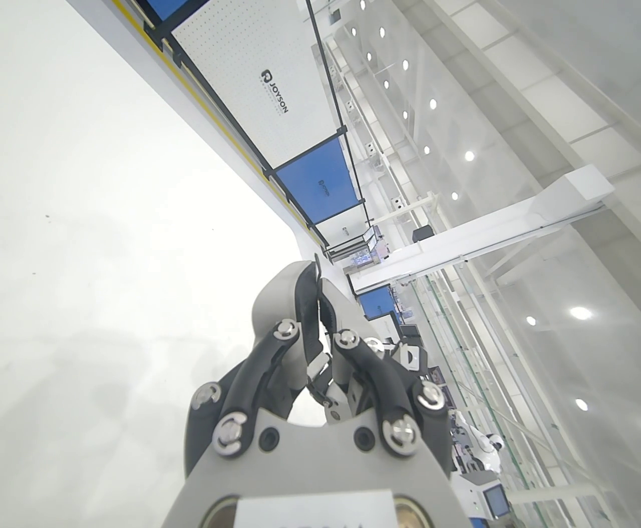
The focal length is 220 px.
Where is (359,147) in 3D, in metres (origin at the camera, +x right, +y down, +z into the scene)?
(0.979, -2.439, 4.537)

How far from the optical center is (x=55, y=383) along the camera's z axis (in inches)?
5.76

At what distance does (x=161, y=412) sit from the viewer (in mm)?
202

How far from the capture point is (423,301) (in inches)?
179.76

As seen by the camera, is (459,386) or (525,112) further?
(459,386)

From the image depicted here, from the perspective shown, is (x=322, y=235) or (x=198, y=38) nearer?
(x=198, y=38)

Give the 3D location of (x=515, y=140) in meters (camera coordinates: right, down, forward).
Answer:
(2.381, -1.487, 2.610)

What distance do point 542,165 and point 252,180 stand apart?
3.111 m

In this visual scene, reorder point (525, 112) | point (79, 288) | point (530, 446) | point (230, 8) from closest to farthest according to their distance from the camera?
point (79, 288) → point (230, 8) → point (525, 112) → point (530, 446)

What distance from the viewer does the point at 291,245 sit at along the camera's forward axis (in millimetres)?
761

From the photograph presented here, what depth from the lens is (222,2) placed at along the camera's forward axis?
4.090ft

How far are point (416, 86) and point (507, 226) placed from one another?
2980 millimetres

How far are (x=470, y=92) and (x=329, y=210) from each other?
96.44 inches

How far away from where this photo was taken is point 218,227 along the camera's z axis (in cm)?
37.9

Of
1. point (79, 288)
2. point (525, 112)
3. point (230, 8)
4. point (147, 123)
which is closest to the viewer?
point (79, 288)

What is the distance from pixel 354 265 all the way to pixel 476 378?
3.206 m

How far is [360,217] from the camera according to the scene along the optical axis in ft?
10.327

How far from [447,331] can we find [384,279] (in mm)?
2383

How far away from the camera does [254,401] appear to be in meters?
0.066

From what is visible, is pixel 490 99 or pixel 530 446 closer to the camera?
pixel 490 99

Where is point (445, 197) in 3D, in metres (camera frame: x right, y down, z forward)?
(2.385, -1.242, 3.976)

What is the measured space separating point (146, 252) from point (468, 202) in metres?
4.329

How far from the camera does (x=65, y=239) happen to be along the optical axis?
17.6 centimetres
